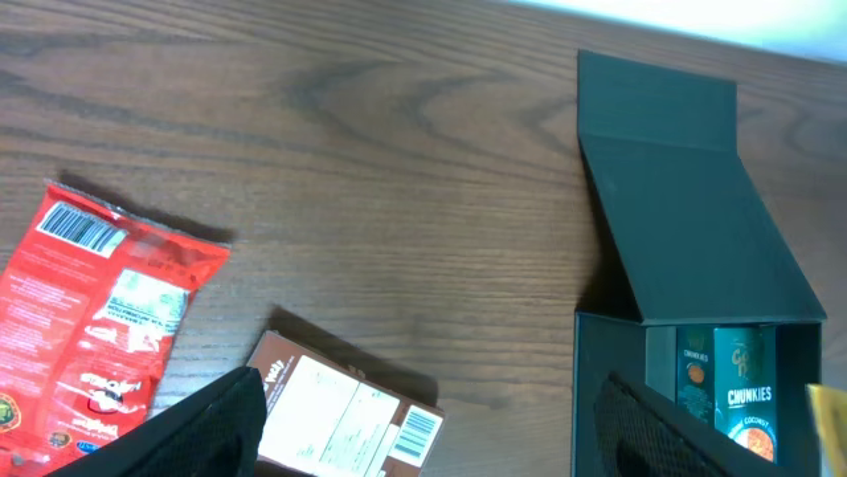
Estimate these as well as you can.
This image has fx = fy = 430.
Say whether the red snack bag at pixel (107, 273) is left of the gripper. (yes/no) Yes.
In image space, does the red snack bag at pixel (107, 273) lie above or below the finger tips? Above.
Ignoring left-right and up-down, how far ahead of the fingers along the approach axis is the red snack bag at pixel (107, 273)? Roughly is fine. 15cm.
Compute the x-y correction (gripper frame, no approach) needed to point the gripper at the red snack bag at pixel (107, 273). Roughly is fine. 19cm left and 6cm down.
